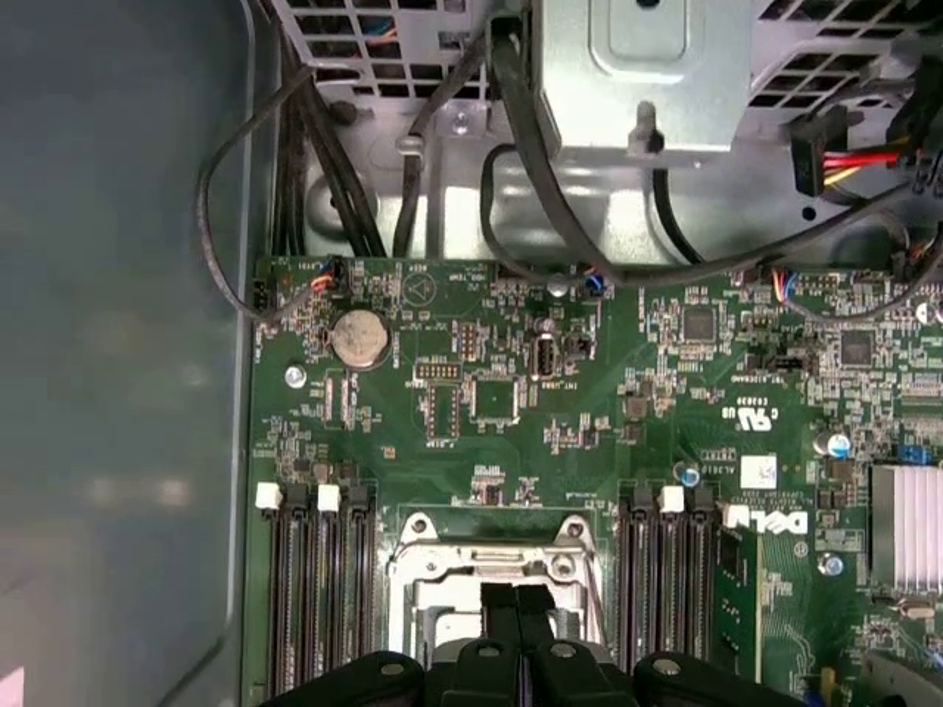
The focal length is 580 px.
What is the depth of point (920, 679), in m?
0.164
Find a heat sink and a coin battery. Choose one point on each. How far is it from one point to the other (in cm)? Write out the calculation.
Heat sink: at (906, 522), depth ≈ 19.7 cm
Coin battery: at (361, 336), depth ≈ 20.6 cm
Difference across the image ≈ 19.8 cm
Depth difference = 20.6 - 19.7 = 0.9 cm
Straight-line distance = √(difference across the image² + depth difference²) = √(19.8² + 0.9²) = 19.8 cm
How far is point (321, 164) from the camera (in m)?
0.222
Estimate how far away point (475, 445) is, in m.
0.211
